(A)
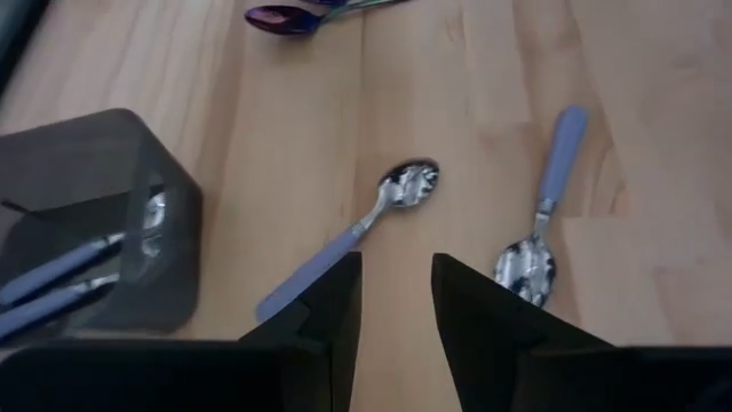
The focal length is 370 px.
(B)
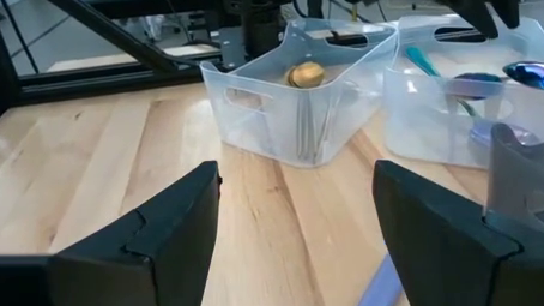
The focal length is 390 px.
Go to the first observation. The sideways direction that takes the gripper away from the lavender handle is left.
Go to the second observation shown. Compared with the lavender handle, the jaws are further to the left in the image.
